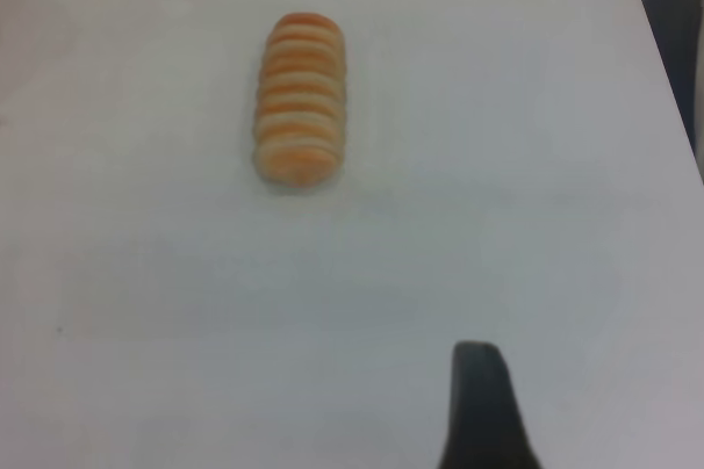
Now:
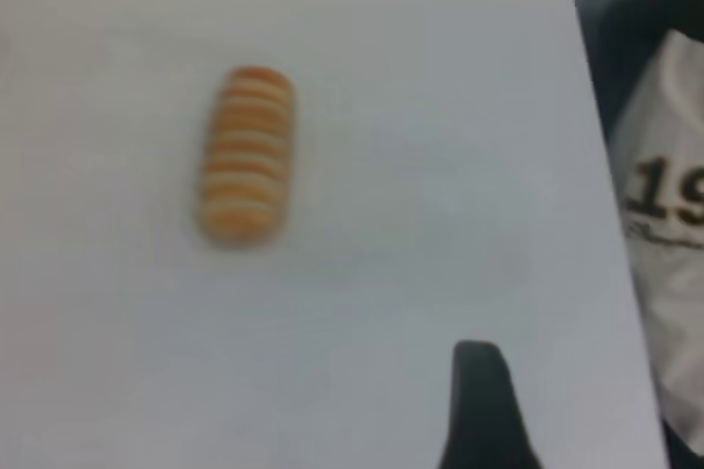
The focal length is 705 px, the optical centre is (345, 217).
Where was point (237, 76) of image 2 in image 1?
[286, 22]
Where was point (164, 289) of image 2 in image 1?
[225, 232]
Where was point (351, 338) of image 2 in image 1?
[418, 272]
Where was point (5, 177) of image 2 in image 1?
[64, 134]
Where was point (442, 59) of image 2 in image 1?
[491, 1]
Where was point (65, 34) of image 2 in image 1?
[115, 1]
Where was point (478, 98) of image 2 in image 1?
[531, 35]
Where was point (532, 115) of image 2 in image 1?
[590, 48]
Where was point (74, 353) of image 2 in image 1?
[141, 296]
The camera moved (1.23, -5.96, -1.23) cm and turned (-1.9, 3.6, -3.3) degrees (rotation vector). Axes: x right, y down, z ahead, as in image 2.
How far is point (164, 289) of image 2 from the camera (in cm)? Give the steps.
In image 1: (225, 232)
Lens distortion: small
Corrected for the turn = (225, 232) rotated by (1.9, -3.6, 3.3) degrees = (179, 200)
Shift in y = 200 - 289 = -89 px
Pixels from centre = 200 - 217 = -17 px
Depth = (focal length * move down - pixels from centre * move ahead) / shift = (705 * (-5.96) - (-17) * (-1.23)) / (-89) = (-4201.8 - 20.91) / (-89) = -4222.71 / (-89) = 47.4 cm
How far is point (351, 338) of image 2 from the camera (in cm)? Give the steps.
In image 1: (418, 272)
Lens distortion: small
Corrected for the turn = (418, 272) rotated by (1.9, -3.6, 3.3) degrees = (371, 251)
Shift in y = 251 - 338 = -87 px
Pixels from centre = 251 - 217 = 34 px
Depth = (focal length * move down - pixels from centre * move ahead) / shift = (705 * (-5.96) - 34 * (-1.23)) / (-87) = (-4201.8 - (-41.82)) / (-87) = -4159.98 / (-87) = 47.8 cm
